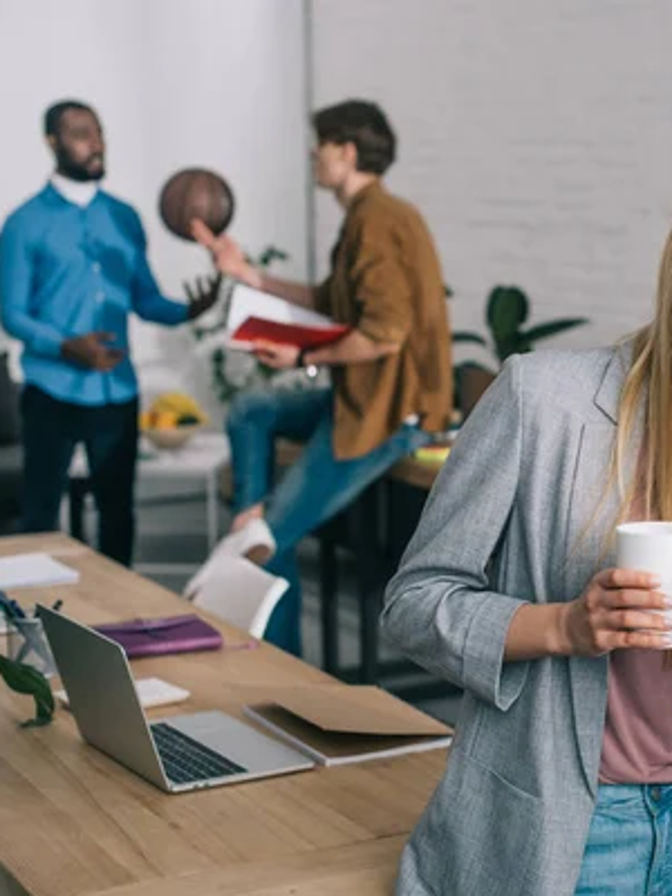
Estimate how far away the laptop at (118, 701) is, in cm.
207.0
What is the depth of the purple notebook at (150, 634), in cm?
263.3
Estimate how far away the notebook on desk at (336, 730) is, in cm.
219.7
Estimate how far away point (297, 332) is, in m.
4.180
